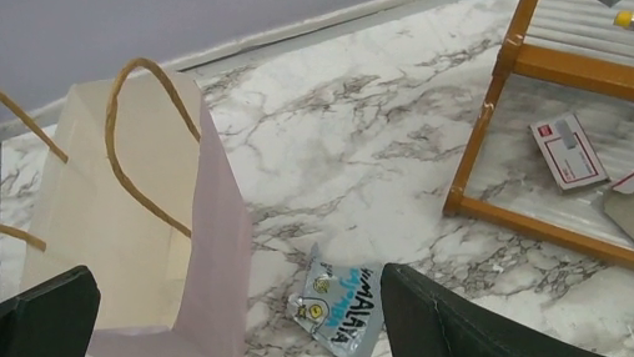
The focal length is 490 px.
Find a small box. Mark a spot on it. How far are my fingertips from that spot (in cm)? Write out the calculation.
Where the fingertips would meet: at (237, 276), depth ~ 14.9 cm
Small box: at (574, 164), depth ~ 41.5 cm
Forward = object depth - fingertip depth = 41.5 - 14.9 = 26.6 cm
Right of the fingertips ~ 27.5 cm
Down from the fingertips ~ -6.2 cm
Straight-line distance = sqrt(forward**2 + right**2 + down**2) = sqrt(26.6**2 + 27.5**2 + (-6.2)**2) = 38.8 cm
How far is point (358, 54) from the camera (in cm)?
54.1
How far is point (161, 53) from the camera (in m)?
0.580
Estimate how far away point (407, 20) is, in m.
0.550
